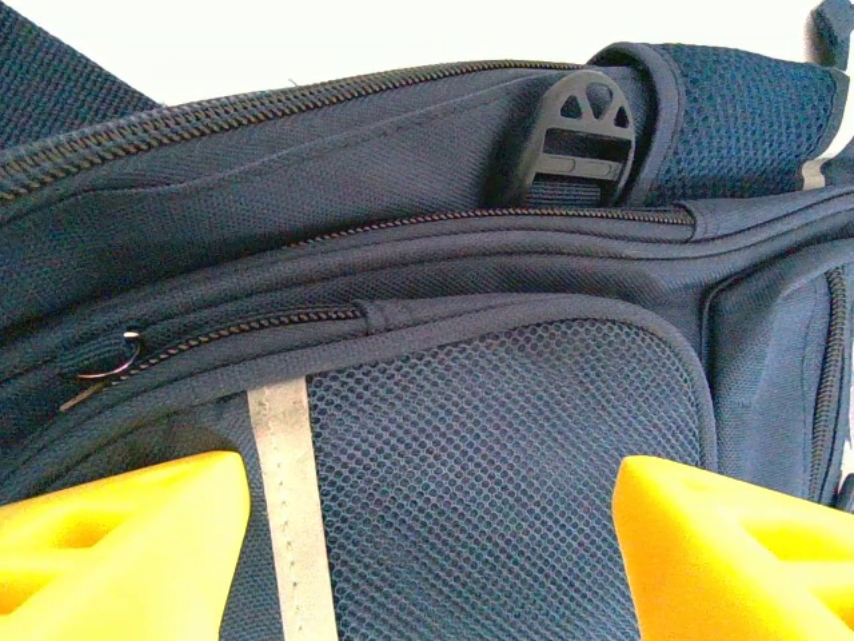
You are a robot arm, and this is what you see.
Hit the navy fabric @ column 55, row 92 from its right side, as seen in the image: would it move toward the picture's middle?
no
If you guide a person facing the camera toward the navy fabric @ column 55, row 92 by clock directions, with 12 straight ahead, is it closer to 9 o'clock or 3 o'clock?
3 o'clock
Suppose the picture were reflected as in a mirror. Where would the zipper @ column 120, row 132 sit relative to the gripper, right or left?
right
